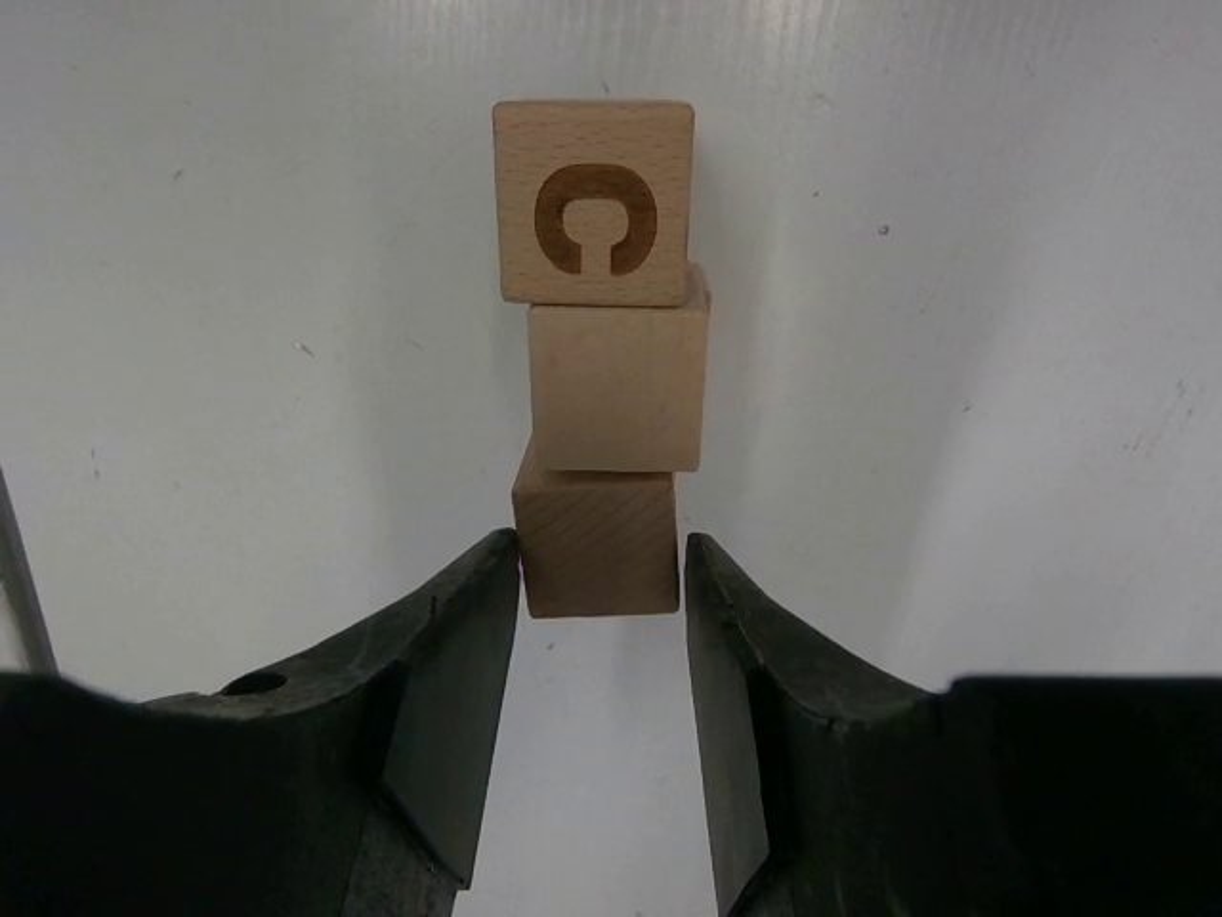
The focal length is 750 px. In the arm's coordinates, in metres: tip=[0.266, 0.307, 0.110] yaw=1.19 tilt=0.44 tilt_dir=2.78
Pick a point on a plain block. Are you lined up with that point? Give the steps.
Plain block: pixel (617, 373)
Going straight down, the gripper lands at: (600, 547)
Gap right in the image ≈ 0.005 m
Gap up in the image ≈ 0.039 m
Image right, in the arm's axes = (cos(yaw), sin(yaw)) = (cos(1.19), sin(1.19)) = (0.372, 0.928)
Image up, in the arm's axes = (-sin(yaw), cos(yaw)) = (-0.928, 0.372)
Move = gap right × image right + gap up × image up = 0.005 × (0.372, 0.928) + 0.039 × (-0.928, 0.372) = (-0.034, 0.019) m
Target = tip + move = (0.266, 0.307) + (-0.034, 0.019) = (0.232, 0.326) m
Length of the move = √((-0.034)² + 0.019²) = 0.039 m
Lined up (within 0.02 m)? 0.039 ≥ 0.02, so no
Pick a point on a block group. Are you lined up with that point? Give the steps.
Block group: pixel (592, 172)
Going straight down, the gripper lands at: (600, 547)
Gap right in the image ≈ 0.001 m
Gap up in the image ≈ 0.070 m
Image right, in the arm's axes = (cos(yaw), sin(yaw)) = (cos(1.19), sin(1.19)) = (0.372, 0.928)
Image up, in the arm's axes = (-sin(yaw), cos(yaw)) = (-0.928, 0.372)
Move = gap right × image right + gap up × image up = 0.001 × (0.372, 0.928) + 0.070 × (-0.928, 0.372) = (-0.065, 0.027) m
Target = tip + move = (0.266, 0.307) + (-0.065, 0.027) = (0.201, 0.334) m
Length of the move = √((-0.065)² + 0.027²) = 0.070 m
Lined up (within 0.02 m)? 0.070 ≥ 0.02, so no
